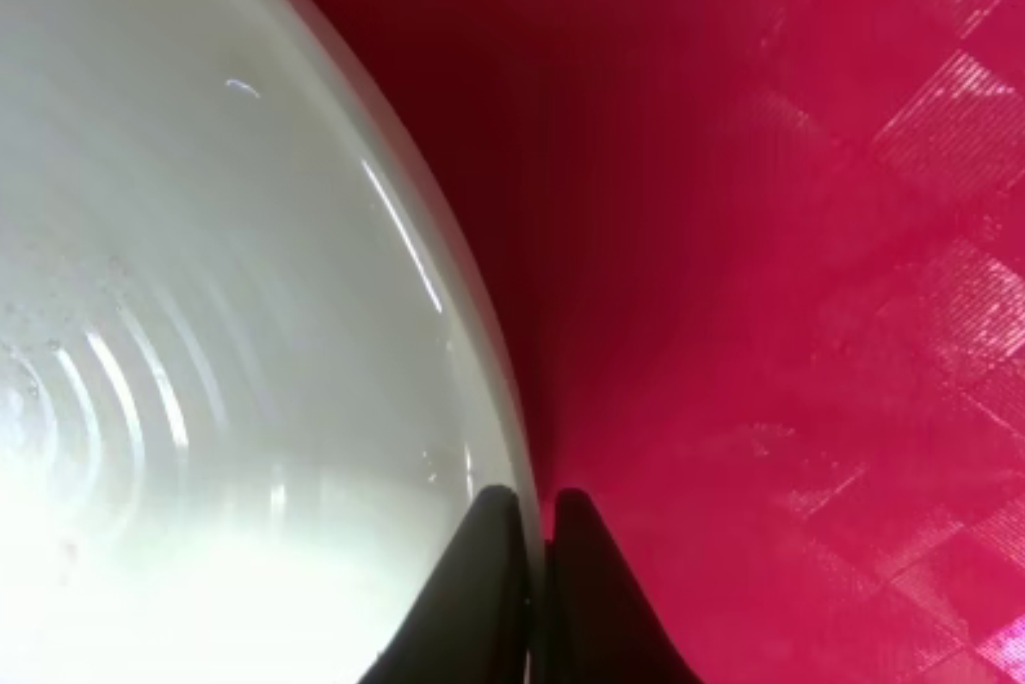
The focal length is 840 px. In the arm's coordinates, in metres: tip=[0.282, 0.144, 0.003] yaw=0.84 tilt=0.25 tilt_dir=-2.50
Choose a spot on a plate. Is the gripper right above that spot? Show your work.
Plate: at (24, 277)
Spot straight below the gripper: (547, 481)
Offset right in the picture ~ -0.070 m
Offset up in the picture ~ 0.020 m
Picture right, in the arm's axes = (cos(yaw), sin(yaw)) = (cos(0.84), sin(0.84)) = (0.667, 0.745)
Picture up, in the arm's axes = (-sin(yaw), cos(yaw)) = (-0.745, 0.667)
Move = offset right * picture right + offset up * picture up = -0.070 * (0.667, 0.745) + 0.020 * (-0.745, 0.667) = (-0.062, -0.039) m
Target = tip + move = (0.282, 0.144) + (-0.062, -0.039) = (0.220, 0.105) m
Length of the move = sqrt((-0.062)**2 + (-0.039)**2) = 0.073 m
Lined up (within 0.02 m)? 0.073 >= 0.02, so no
